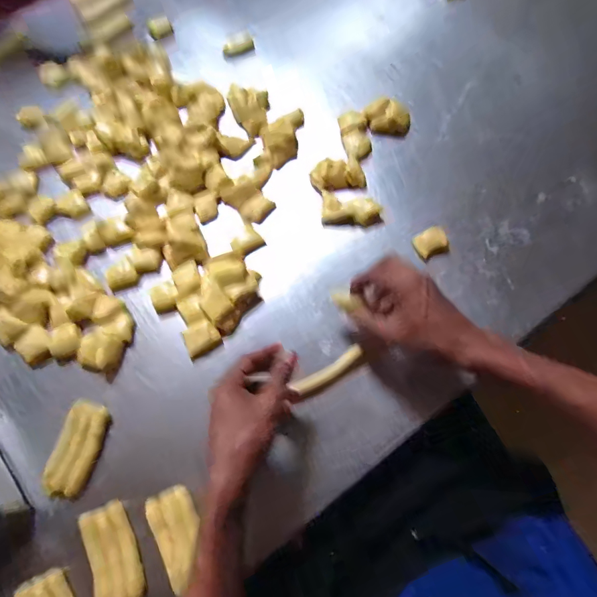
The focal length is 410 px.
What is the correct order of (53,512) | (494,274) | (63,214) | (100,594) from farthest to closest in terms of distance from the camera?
(63,214) > (494,274) > (53,512) > (100,594)

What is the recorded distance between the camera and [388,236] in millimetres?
559

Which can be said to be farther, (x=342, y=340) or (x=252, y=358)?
(x=342, y=340)

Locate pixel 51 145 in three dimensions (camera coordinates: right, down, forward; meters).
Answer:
(-0.387, -0.240, 0.660)

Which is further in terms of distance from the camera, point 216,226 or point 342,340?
point 216,226

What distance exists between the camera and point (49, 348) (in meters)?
0.520

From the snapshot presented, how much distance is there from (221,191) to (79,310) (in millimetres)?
247

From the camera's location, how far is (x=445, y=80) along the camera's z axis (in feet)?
2.192

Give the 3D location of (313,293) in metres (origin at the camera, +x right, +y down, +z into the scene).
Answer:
(0.020, -0.006, 0.534)

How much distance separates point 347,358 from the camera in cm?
48.7

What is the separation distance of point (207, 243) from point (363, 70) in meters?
0.406

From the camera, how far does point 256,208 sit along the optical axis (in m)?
0.577

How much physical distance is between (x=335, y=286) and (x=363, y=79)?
1.291 ft

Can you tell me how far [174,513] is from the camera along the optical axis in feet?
1.409

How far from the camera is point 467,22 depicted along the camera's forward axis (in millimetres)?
681

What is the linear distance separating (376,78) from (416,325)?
0.487 m

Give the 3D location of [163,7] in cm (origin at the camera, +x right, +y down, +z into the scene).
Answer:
(-26.2, -56.5, 81.7)

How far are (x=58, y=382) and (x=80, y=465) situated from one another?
0.109 meters

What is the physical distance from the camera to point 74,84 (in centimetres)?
74.1

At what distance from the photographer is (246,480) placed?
1.158 feet

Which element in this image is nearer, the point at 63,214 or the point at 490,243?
the point at 490,243

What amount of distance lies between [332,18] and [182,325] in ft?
2.178

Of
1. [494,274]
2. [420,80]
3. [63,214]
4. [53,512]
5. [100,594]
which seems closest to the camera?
[100,594]
